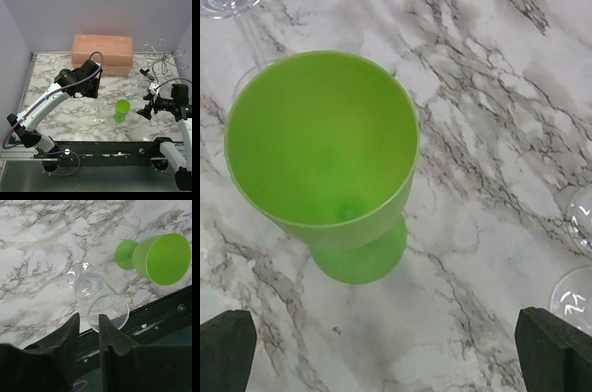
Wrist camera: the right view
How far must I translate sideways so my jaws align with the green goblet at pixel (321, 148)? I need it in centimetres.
3.9 to the left
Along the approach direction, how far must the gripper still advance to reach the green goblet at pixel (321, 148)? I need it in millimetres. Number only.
137
